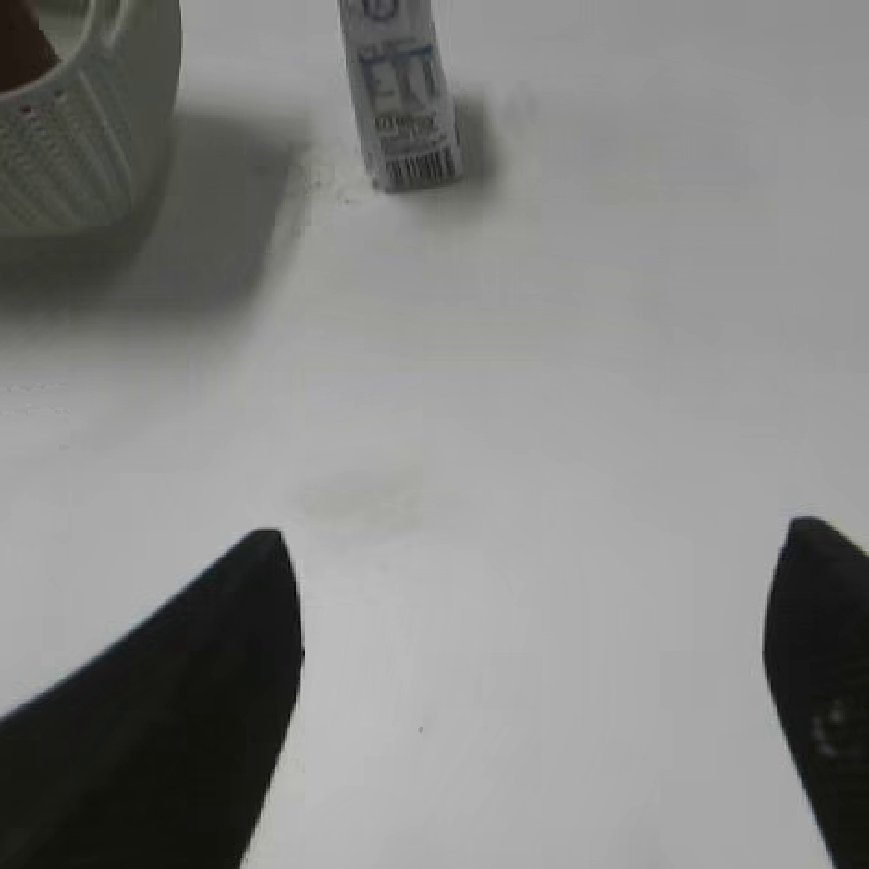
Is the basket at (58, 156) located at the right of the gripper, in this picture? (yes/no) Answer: no
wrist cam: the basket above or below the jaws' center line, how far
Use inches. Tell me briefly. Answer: 0.7 in up in the tool frame.
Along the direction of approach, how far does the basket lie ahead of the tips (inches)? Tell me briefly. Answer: 10.1 in along the approach axis.
